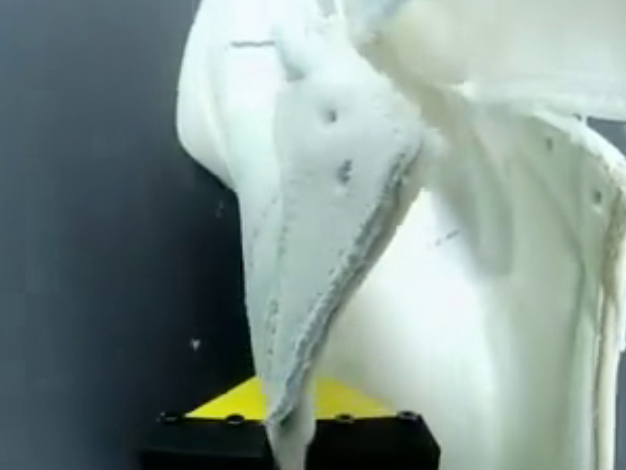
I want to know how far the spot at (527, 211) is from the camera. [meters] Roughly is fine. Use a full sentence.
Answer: The spot at (527, 211) sits 0.16 meters from the camera.
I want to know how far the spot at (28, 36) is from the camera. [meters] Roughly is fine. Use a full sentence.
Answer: The spot at (28, 36) sits 0.20 meters from the camera.
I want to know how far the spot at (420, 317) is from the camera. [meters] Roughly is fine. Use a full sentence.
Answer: The spot at (420, 317) sits 0.16 meters from the camera.
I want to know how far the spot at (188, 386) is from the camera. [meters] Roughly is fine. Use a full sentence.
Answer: The spot at (188, 386) sits 0.16 meters from the camera.
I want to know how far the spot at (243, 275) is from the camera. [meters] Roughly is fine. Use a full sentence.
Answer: The spot at (243, 275) sits 0.17 meters from the camera.
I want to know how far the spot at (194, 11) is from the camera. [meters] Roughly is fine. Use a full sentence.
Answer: The spot at (194, 11) sits 0.21 meters from the camera.
